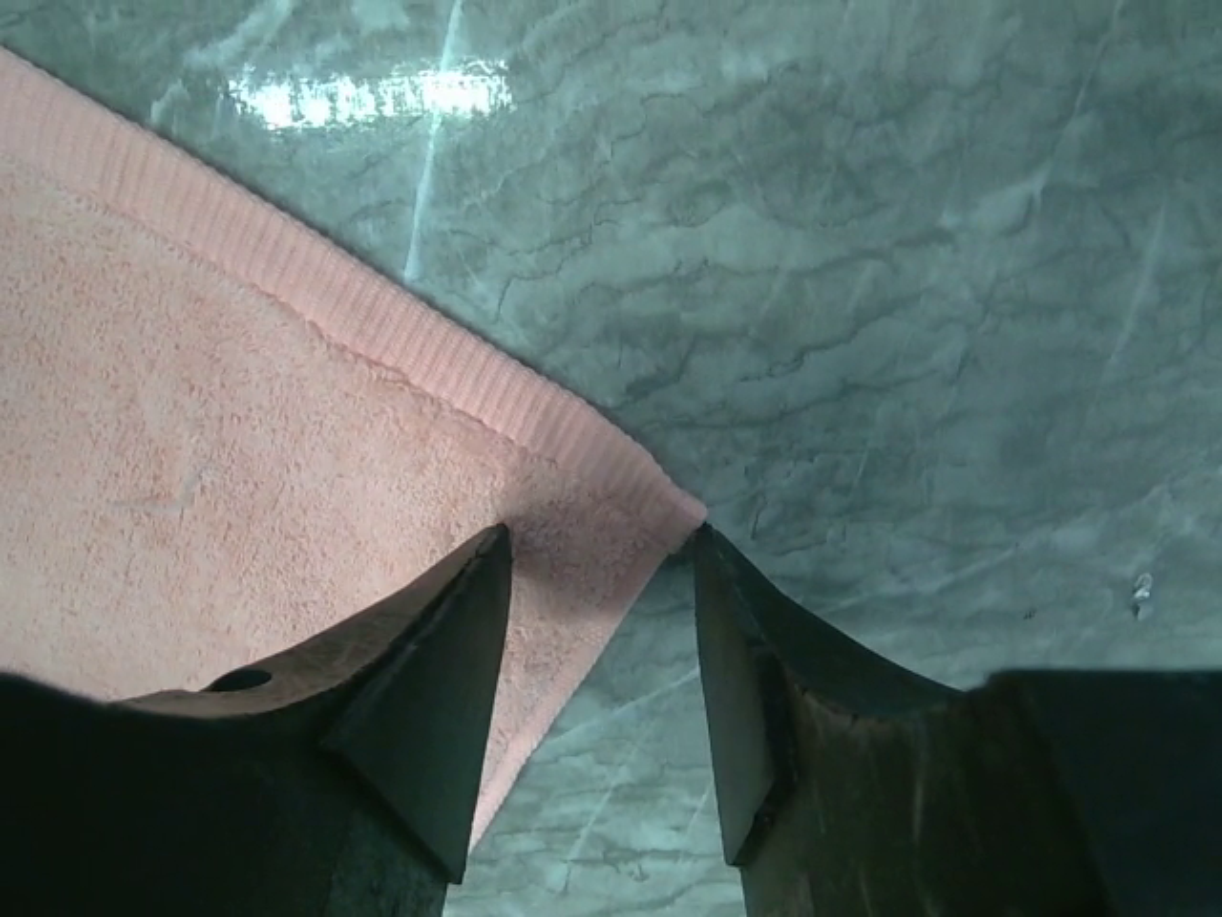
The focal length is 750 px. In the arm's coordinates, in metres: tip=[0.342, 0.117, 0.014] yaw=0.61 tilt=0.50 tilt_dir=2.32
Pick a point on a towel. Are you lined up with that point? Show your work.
Towel: at (252, 438)
Spot straight below the gripper: (600, 542)
Error right in the picture ≈ -0.069 m
Error up in the picture ≈ 0.021 m
Picture right, in the arm's axes = (cos(yaw), sin(yaw)) = (cos(0.61), sin(0.61)) = (0.820, 0.573)
Picture up, in the arm's axes = (-sin(yaw), cos(yaw)) = (-0.573, 0.820)
Move = error right · picture right + error up · picture up = -0.069 · (0.820, 0.573) + 0.021 · (-0.573, 0.820) = (-0.069, -0.022) m
Target = tip + move = (0.342, 0.117) + (-0.069, -0.022) = (0.273, 0.095) m
Length of the move = √((-0.069)² + (-0.022)²) = 0.072 m
Lined up (within 0.02 m)? 0.072 ≥ 0.02, so no
